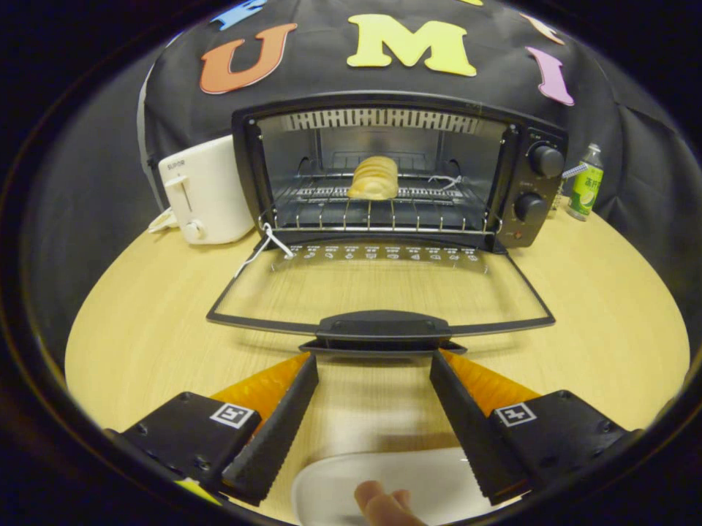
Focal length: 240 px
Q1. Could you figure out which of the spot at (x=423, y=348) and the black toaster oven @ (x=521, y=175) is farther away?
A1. The black toaster oven @ (x=521, y=175)

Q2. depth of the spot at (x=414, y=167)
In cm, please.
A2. Approx. 37.6 centimetres

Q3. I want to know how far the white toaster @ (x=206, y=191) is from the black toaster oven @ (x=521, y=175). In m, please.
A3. Approx. 0.338 metres

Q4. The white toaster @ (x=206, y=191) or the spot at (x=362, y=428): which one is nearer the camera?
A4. The spot at (x=362, y=428)

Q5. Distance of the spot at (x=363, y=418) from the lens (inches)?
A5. Approx. 4.8 inches

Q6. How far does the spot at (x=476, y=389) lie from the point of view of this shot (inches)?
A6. Approx. 3.4 inches

